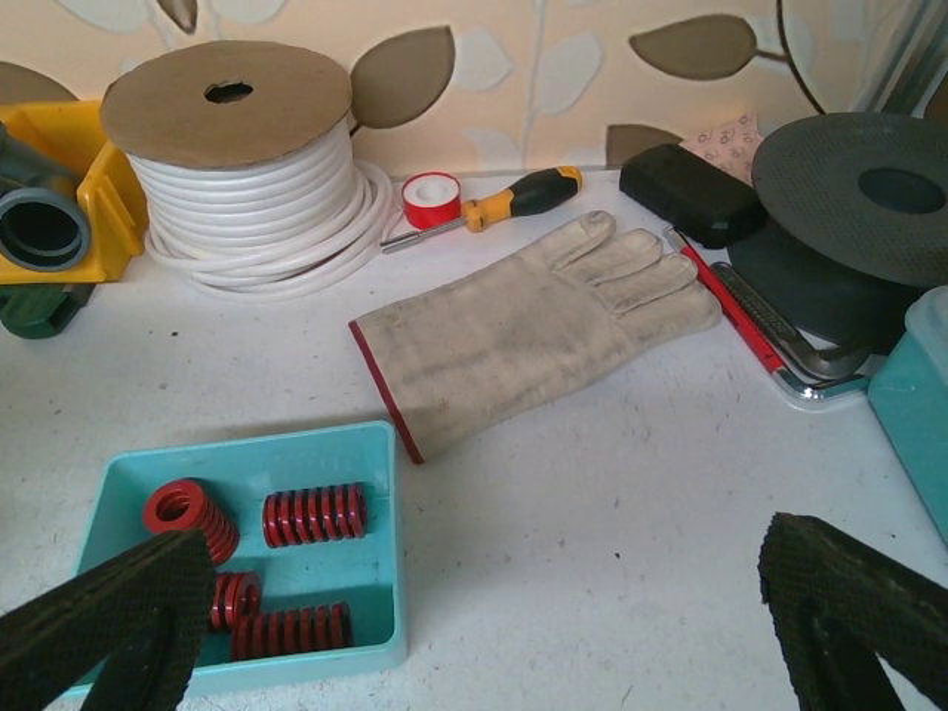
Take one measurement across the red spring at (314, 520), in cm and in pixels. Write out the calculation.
Real size ≈ 2.8 cm
Edges: (311, 488), (317, 541)
Size in the image = √((317 − 311)² + (541 − 488)²) = 53 px
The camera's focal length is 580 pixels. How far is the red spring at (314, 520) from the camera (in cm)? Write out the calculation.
Depth = focal length × real size ÷ size in the image = 580 × 2.8 ÷ 53 = 30.6 cm
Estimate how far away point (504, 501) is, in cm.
33.6
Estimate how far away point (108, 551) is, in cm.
27.0
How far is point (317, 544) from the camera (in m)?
0.32
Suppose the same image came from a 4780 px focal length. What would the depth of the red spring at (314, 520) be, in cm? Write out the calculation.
Depth = focal length × real size ÷ size in the image = 4780 × 2.8 ÷ 53 = 252.5 cm
